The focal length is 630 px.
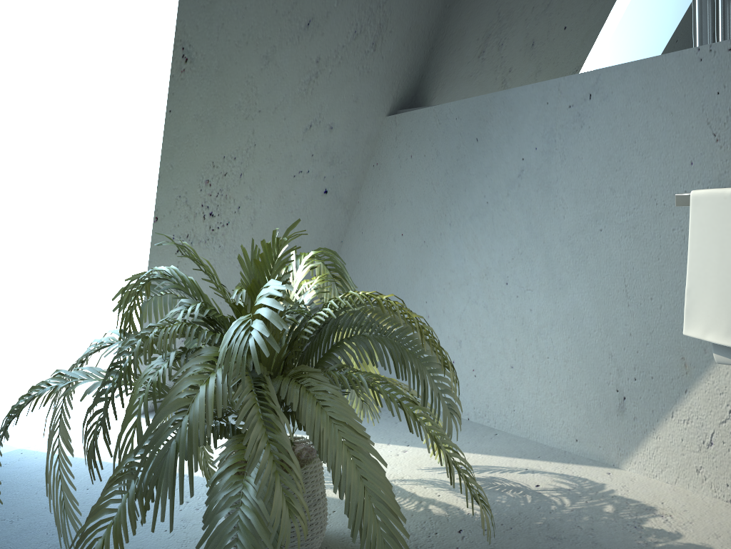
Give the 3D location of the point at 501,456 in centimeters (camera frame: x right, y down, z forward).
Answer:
(46, 62, 216)

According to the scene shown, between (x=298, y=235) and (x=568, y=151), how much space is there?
0.97 metres

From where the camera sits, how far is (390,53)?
2.40m

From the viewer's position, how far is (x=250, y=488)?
1.18 meters

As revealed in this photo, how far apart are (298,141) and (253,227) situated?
41 cm

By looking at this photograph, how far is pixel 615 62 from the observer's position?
192cm

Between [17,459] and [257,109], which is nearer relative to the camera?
[257,109]

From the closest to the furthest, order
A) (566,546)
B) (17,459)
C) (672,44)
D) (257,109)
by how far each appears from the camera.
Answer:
(566,546)
(672,44)
(257,109)
(17,459)

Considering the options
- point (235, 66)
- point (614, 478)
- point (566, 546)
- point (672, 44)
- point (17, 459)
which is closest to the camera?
point (566, 546)

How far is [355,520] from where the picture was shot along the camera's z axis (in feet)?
4.18

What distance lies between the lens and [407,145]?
8.33 ft

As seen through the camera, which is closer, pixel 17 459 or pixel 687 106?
pixel 687 106

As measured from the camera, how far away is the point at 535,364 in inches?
86.8

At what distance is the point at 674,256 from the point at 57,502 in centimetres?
179

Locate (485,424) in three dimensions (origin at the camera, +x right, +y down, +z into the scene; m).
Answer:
(0.46, 0.58, 2.44)

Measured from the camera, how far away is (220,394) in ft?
4.27

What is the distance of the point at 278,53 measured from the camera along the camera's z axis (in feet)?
6.99

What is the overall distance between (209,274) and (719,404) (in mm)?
1409

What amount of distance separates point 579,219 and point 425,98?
92 centimetres

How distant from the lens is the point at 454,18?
2395 millimetres

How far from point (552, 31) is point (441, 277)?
0.97 meters

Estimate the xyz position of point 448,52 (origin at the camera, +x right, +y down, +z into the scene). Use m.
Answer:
(0.32, -0.86, 2.45)
